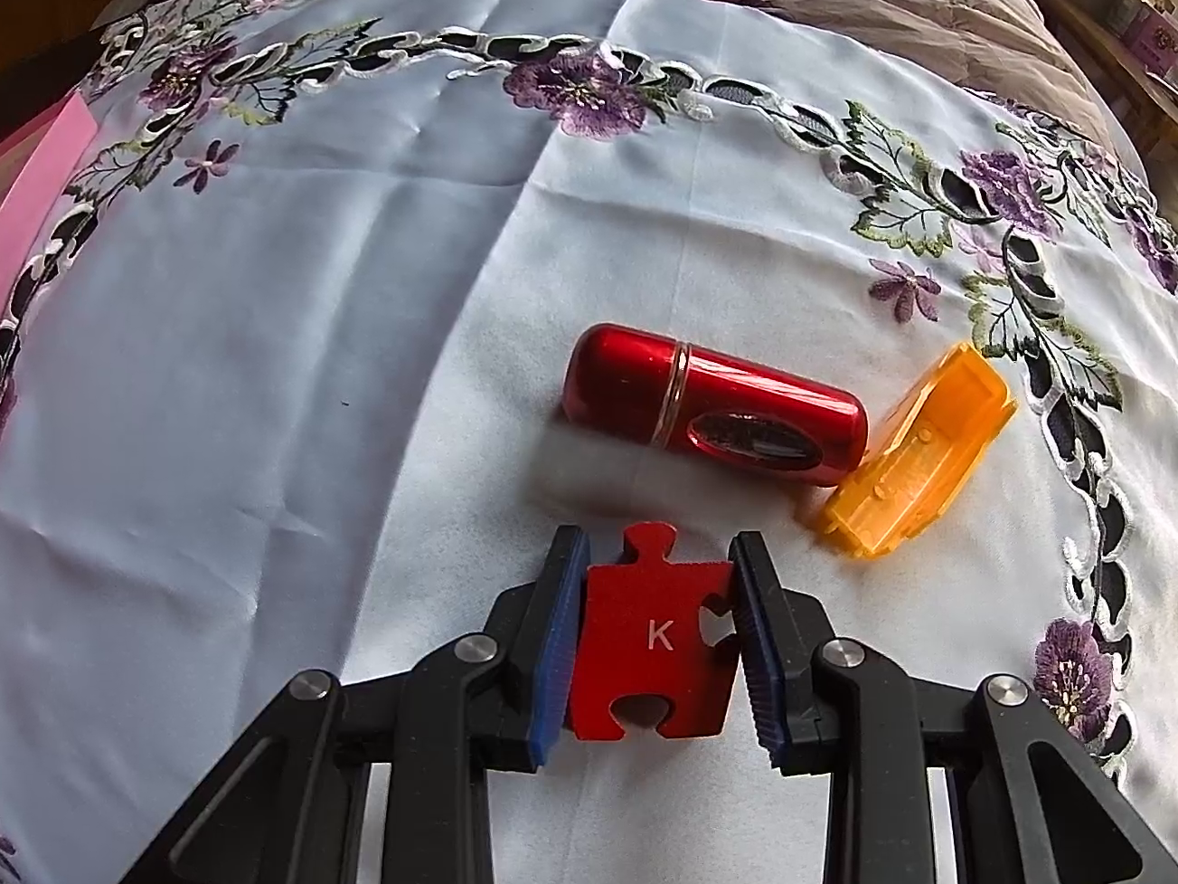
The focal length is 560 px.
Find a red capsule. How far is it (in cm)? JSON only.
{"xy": [715, 405], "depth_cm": 11.9}
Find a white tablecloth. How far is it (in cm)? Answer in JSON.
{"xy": [298, 401], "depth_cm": 12.1}
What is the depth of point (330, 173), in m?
0.154
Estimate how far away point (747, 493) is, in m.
0.134
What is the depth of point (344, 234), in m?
0.145
